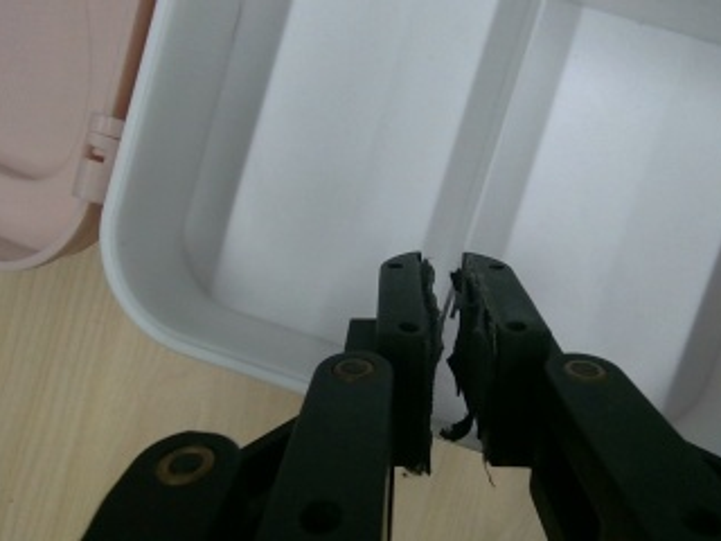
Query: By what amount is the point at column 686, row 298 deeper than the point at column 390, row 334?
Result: around 4.1 cm
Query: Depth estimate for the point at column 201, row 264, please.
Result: around 13.9 cm
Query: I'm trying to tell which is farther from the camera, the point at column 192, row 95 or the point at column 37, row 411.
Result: the point at column 37, row 411
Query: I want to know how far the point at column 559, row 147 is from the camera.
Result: around 12.1 cm
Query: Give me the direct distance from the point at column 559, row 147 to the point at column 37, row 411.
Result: around 28.5 cm
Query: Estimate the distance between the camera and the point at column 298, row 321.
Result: around 13.6 cm
